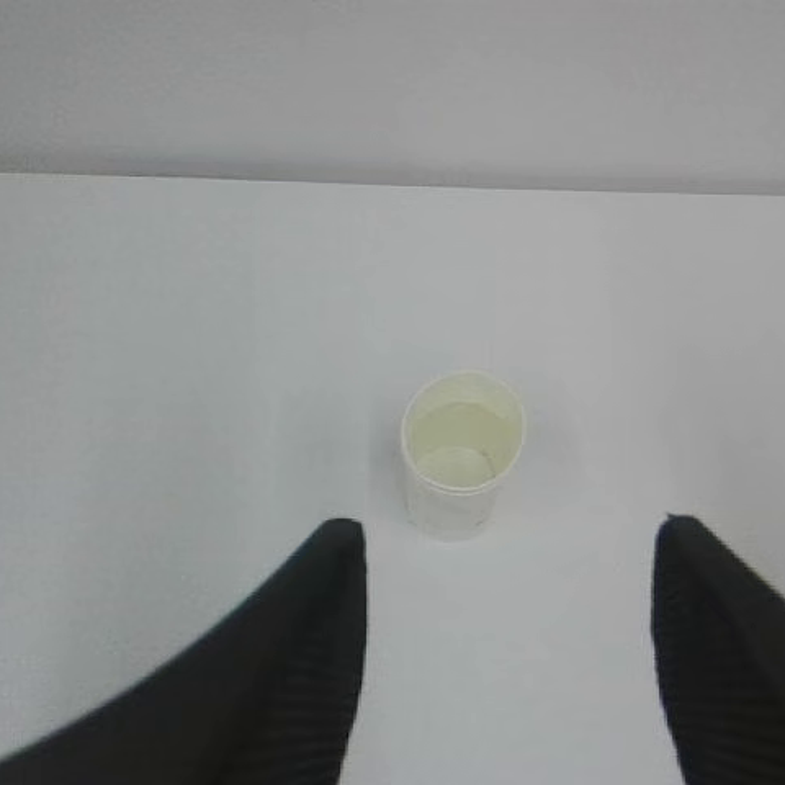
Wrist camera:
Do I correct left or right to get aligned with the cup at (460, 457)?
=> left
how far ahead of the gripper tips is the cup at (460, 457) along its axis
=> 0.341 m
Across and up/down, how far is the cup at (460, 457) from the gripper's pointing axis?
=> left: 0.026 m; down: 0.157 m
